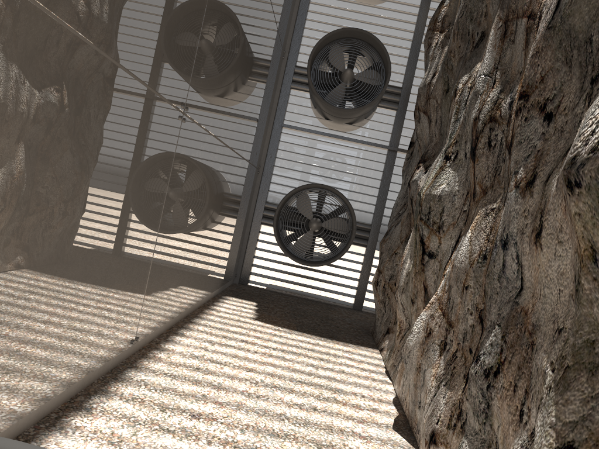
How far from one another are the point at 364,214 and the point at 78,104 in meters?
8.72

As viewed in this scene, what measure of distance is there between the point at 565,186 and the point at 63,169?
108 inches

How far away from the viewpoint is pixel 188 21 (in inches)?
187

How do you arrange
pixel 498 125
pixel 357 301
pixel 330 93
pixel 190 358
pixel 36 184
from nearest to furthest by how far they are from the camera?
pixel 36 184
pixel 498 125
pixel 190 358
pixel 330 93
pixel 357 301

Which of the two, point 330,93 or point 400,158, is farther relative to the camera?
point 400,158

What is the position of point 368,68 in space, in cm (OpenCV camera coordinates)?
(147, -331, 1099)

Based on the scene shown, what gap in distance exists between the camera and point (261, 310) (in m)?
9.06

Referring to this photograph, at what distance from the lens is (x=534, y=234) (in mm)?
3069

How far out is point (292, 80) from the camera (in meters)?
11.4

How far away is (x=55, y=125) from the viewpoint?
2949mm

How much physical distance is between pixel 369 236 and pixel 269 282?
7.94 ft

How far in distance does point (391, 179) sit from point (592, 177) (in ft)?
30.0

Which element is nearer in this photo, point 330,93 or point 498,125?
point 498,125

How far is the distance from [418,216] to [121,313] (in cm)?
332

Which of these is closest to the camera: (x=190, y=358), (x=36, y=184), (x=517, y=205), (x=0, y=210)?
(x=0, y=210)

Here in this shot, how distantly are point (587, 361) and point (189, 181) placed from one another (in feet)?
15.1

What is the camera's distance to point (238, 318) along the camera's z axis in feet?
26.4

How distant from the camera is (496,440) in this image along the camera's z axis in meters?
3.25

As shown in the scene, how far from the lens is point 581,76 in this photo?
3.05 metres

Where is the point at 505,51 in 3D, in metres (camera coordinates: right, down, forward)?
(1.88, -1.58, 4.75)

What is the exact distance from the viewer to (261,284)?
11.4m

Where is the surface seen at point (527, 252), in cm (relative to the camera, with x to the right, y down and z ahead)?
(141, 17, 322)

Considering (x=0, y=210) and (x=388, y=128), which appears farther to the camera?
(x=388, y=128)
